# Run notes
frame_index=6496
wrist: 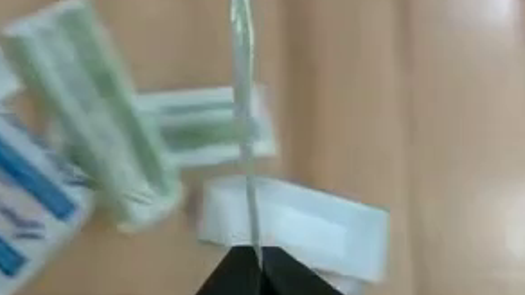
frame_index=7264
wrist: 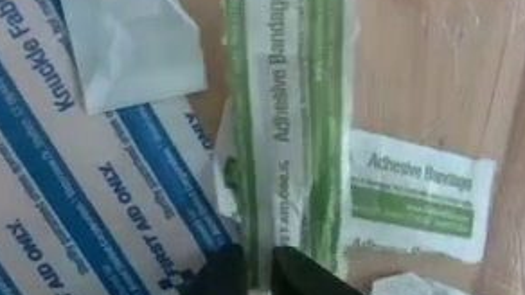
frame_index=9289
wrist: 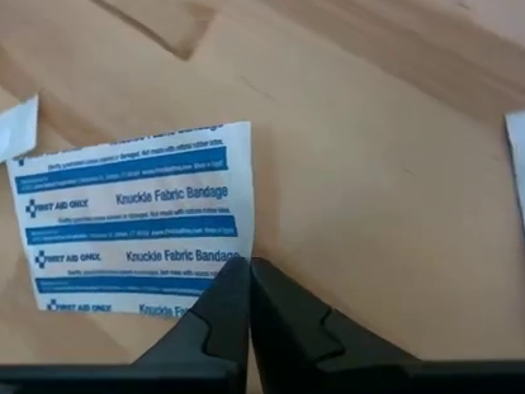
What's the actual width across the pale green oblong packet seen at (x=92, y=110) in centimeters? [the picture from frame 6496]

2.2 cm or so.

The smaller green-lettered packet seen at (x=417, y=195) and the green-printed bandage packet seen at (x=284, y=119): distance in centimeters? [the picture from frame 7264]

Around 3.2 cm, point to point.

